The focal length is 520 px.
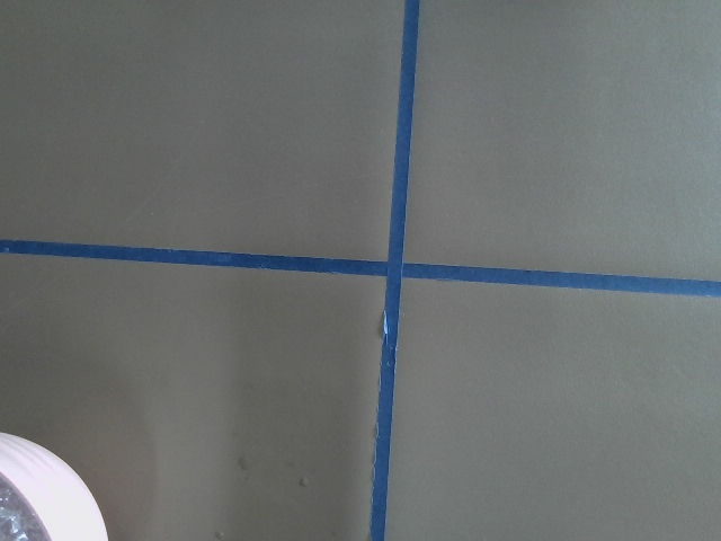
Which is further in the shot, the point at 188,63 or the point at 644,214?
the point at 188,63

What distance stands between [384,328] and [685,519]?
230mm

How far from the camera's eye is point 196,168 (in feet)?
1.234

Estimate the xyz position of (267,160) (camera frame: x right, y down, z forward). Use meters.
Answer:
(-0.067, -0.077, 0.371)

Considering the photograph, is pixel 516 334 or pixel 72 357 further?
pixel 72 357

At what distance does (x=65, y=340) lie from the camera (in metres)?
0.382

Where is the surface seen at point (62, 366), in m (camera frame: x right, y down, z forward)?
(-0.220, 0.072, 0.382)

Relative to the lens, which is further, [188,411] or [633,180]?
[188,411]

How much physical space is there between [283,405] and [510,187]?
0.217 meters

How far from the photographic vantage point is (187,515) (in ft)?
1.208

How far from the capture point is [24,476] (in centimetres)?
28.6

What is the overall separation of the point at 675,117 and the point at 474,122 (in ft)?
0.430

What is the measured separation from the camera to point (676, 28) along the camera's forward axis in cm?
34.6

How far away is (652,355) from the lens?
0.341m

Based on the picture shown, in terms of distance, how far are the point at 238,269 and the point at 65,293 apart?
0.132 m

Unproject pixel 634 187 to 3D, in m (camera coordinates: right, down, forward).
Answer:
(0.181, -0.054, 0.345)

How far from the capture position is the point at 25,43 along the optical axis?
393mm

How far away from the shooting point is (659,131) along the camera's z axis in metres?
0.345

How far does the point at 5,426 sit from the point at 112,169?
20.7 centimetres

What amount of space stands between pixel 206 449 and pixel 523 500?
0.220m

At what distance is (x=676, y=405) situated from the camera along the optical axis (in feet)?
1.111
